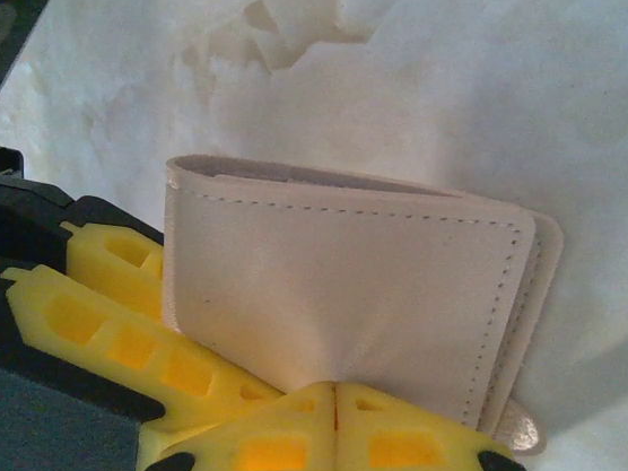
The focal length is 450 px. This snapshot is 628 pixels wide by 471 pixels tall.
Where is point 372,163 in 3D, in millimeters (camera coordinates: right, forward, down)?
(14, 110, -18)

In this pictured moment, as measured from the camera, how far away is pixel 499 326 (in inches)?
3.36

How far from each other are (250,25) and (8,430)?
0.11 meters

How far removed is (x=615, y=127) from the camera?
0.07m

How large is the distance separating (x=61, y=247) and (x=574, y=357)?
11.3 cm

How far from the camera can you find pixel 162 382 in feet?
0.28

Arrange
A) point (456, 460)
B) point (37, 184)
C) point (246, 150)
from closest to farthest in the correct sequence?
point (456, 460) < point (37, 184) < point (246, 150)

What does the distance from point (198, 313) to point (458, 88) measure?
0.07 m

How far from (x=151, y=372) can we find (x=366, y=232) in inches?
1.91

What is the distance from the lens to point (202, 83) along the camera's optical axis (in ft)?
0.49

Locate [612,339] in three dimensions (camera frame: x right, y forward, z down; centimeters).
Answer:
(5.6, 8.1, 2.0)

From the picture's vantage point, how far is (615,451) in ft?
0.28

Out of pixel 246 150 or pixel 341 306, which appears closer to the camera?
pixel 341 306

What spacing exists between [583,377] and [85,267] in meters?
0.11

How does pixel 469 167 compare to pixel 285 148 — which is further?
pixel 285 148

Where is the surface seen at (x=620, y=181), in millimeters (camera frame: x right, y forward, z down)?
(53, 75, -9)

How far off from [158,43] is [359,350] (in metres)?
0.14

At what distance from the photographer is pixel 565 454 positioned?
0.09 metres

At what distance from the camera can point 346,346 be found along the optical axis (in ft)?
0.30

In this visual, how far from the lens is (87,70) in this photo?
8.24 inches

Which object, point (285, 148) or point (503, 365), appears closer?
point (503, 365)

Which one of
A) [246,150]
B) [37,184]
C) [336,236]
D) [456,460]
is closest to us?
[456,460]

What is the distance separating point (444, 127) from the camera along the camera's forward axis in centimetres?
9.5
